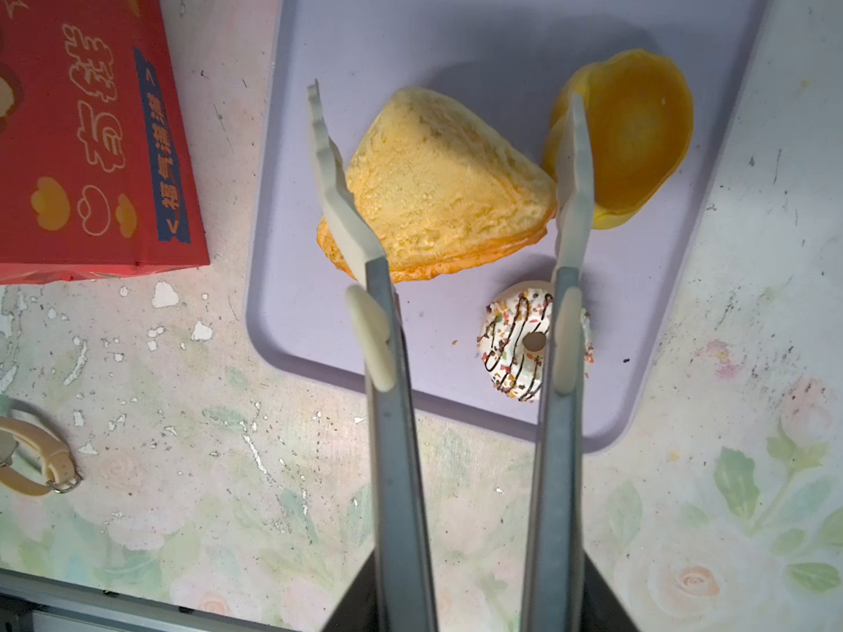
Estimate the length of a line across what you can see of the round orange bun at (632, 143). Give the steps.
Actual size ≈ 7.2 cm
Opposite edges: (574, 73), (664, 182)
Size in the image = √((664 − 574)² + (182 − 73)²) = 141 px
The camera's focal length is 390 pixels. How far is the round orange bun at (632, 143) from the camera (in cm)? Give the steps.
Distance from the camera = focal length × actual size / size in the image = 390 × 7.2 / 141 = 19.9 cm
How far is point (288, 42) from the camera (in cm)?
24.2
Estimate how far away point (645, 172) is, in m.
0.189
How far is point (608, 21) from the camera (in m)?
0.227
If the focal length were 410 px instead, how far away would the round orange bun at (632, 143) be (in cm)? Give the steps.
Distance from the camera = focal length × actual size / size in the image = 410 × 7.2 / 141 = 20.9 cm
